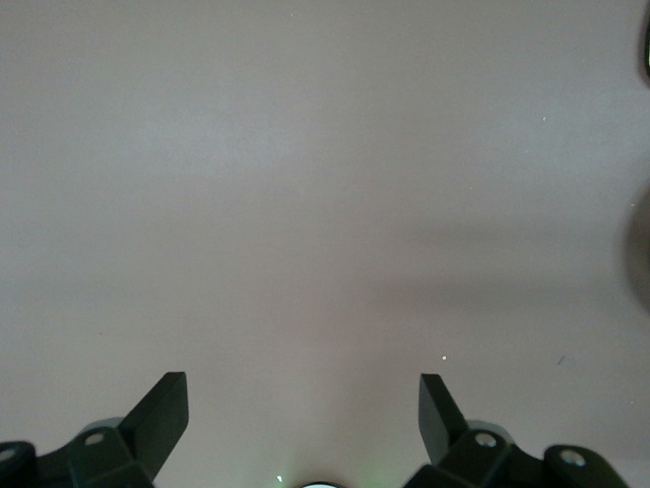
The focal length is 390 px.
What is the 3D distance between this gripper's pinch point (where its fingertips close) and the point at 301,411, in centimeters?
55.5

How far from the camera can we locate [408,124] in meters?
0.580

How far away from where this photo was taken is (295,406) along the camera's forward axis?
673 mm

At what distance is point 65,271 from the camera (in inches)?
25.61

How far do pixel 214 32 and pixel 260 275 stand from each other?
0.369 meters

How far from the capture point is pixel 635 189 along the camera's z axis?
0.581 meters

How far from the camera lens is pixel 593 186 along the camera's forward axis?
58.4 cm

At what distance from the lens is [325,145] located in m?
0.591

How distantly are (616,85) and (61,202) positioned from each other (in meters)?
0.861

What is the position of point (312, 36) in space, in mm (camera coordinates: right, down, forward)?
(-23, -307, 566)

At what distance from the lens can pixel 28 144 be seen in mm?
615

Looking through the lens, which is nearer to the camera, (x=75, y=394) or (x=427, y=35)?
(x=427, y=35)

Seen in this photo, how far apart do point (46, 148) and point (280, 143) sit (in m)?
0.373

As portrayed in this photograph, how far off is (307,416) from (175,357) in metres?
0.247

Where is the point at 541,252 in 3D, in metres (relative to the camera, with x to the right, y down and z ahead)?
(0.330, 0.006, 0.605)

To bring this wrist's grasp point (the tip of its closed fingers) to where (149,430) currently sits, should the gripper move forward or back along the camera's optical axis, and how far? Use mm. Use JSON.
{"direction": "back", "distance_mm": 44}

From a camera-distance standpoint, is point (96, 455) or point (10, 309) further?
point (10, 309)

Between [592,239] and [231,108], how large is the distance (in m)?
0.585

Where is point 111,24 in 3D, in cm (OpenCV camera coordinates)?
(-32.1, -33.1, 57.7)

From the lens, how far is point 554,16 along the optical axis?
1.790ft

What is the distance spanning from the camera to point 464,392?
0.653 m

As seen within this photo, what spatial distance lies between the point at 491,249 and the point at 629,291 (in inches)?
8.95

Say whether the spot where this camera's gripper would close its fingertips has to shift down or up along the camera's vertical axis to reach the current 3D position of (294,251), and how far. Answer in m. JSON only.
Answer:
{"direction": "up", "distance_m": 0.057}

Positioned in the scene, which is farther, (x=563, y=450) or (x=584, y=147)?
(x=584, y=147)

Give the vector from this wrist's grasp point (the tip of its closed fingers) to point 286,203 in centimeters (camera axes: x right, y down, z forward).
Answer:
(-5.4, -13.1, 44.6)

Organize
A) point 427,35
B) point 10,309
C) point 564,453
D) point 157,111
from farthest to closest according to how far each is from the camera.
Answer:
1. point 10,309
2. point 157,111
3. point 427,35
4. point 564,453

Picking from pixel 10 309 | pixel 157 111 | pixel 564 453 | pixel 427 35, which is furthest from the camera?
pixel 10 309
